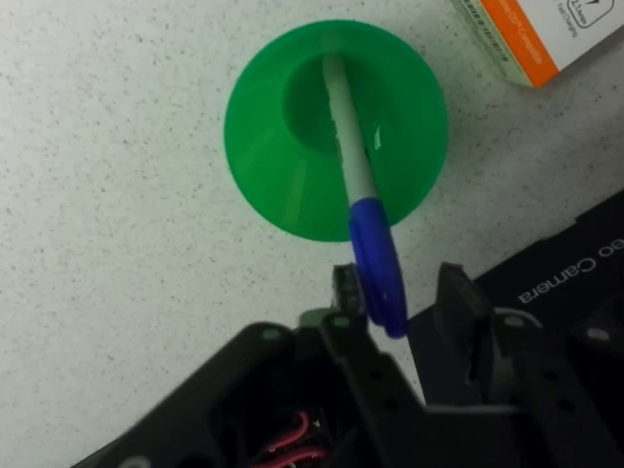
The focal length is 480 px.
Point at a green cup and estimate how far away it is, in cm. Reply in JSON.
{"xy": [281, 152], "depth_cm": 18.6}
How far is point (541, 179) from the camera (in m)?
0.252
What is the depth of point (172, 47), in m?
0.229
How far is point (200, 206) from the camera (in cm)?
26.3
